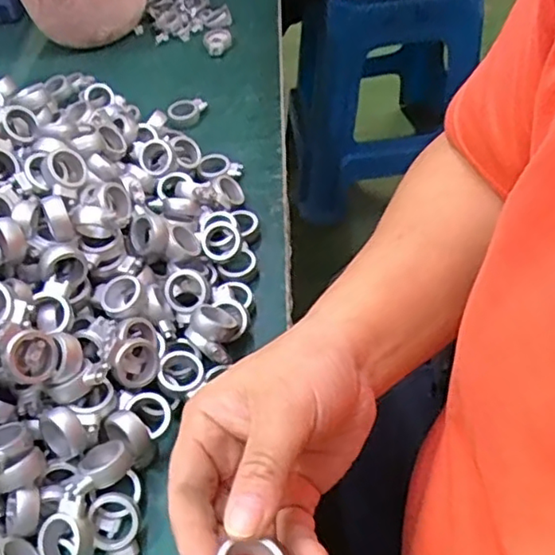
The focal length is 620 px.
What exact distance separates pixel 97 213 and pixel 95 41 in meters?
0.297

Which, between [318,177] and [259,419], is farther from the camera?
[318,177]

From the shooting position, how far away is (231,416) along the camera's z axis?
0.259 meters

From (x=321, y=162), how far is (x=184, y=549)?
100.6 centimetres

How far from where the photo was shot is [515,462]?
0.231 metres

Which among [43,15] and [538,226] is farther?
[43,15]

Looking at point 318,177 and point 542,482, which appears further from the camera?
point 318,177

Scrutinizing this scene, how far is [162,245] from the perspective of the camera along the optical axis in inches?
14.46

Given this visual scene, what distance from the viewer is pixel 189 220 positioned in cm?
40.3

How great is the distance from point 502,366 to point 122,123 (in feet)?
1.021

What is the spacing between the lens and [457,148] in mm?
345

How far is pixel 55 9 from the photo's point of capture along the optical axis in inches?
20.49

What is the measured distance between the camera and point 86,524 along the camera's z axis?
27.7 cm

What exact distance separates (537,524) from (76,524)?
7.63 inches

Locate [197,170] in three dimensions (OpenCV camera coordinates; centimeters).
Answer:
(-5.9, -7.8, 45.3)

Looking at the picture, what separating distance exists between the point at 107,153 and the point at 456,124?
21.9 centimetres

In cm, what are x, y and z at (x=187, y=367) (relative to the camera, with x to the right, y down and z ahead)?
(-5.2, 5.2, 34.7)

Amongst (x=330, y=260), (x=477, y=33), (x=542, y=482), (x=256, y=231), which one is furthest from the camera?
(x=330, y=260)

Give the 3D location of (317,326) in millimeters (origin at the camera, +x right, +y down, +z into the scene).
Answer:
(18, 23, 288)

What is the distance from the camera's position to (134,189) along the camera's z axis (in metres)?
0.376

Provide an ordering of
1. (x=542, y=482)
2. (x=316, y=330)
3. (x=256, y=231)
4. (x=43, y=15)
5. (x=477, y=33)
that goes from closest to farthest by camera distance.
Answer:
(x=542, y=482) → (x=316, y=330) → (x=256, y=231) → (x=43, y=15) → (x=477, y=33)

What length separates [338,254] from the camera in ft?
4.324

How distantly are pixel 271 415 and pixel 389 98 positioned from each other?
1.317 m
